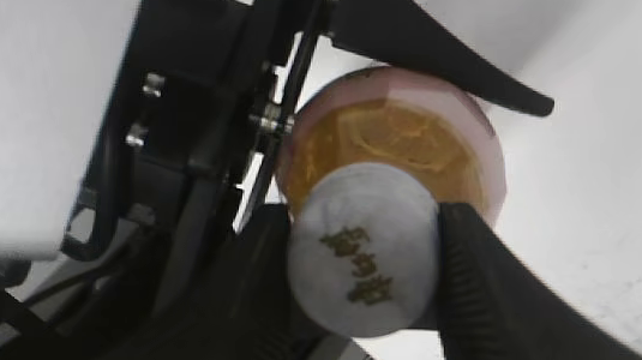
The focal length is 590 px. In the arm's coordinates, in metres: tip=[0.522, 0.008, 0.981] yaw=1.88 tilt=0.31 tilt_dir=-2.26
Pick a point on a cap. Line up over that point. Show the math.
Cap: pixel (364, 249)
Where the gripper would land: (366, 246)
Offset right in the image ≈ 0.002 m
Offset up in the image ≈ 0.006 m
Image right, in the arm's axes = (cos(yaw), sin(yaw)) = (cos(1.88), sin(1.88)) = (-0.304, 0.953)
Image up, in the arm's axes = (-sin(yaw), cos(yaw)) = (-0.953, -0.304)
Move = offset right × image right + offset up × image up = 0.002 × (-0.304, 0.953) + 0.006 × (-0.953, -0.304) = (-0.006, 0.000) m
Target = tip + move = (0.522, 0.008) + (-0.006, 0.000) = (0.516, 0.008) m
Distance to move = √((-0.006)² + 0.000²) = 0.006 m
Already lined up (within 0.02 m)? 0.006 < 0.02, so yes
